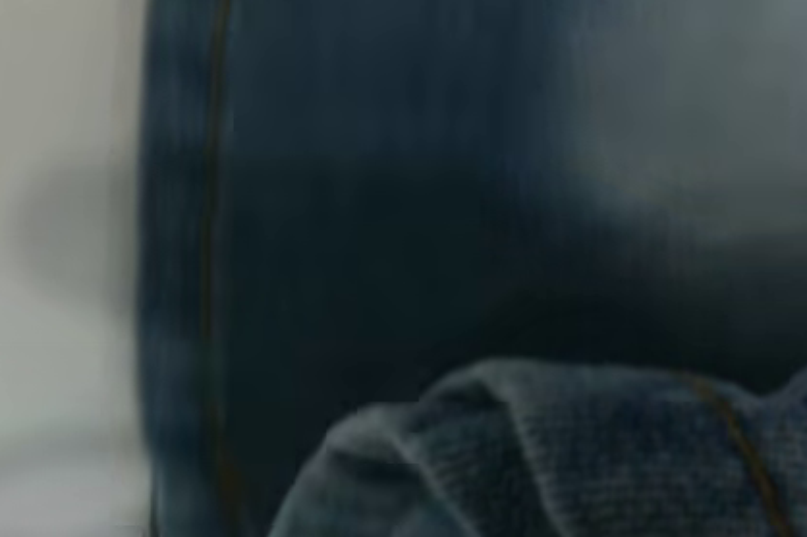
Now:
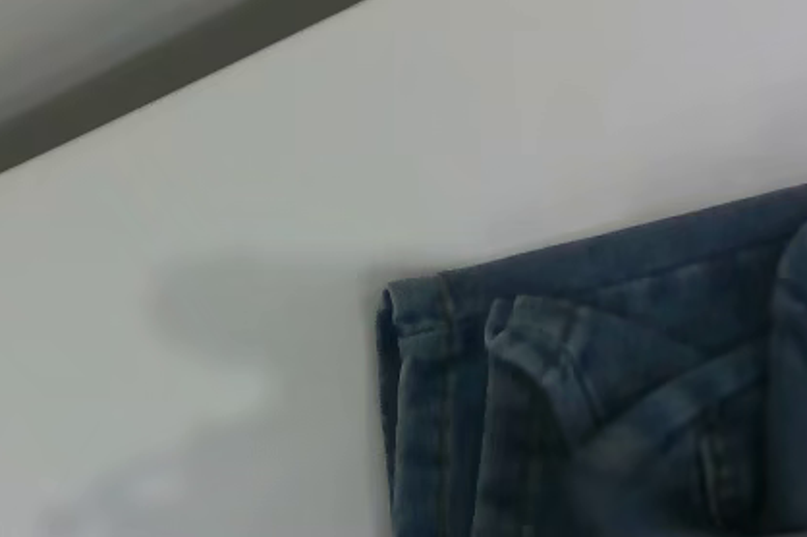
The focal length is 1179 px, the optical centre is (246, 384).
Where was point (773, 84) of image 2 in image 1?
out of view
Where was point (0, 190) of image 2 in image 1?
out of view
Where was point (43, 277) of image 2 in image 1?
out of view
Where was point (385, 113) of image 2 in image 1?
out of view
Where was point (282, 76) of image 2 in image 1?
out of view
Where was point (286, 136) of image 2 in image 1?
out of view
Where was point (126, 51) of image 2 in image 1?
out of view
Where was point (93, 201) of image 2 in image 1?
out of view
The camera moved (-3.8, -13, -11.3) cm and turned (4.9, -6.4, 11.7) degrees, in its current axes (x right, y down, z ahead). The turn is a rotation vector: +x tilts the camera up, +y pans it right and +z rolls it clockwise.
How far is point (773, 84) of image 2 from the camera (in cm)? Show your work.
Match in image 1: out of view, so can't triangulate
Depth ~ 34.3 cm
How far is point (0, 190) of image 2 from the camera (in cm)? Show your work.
Match in image 1: out of view, so can't triangulate
Depth ~ 36.3 cm
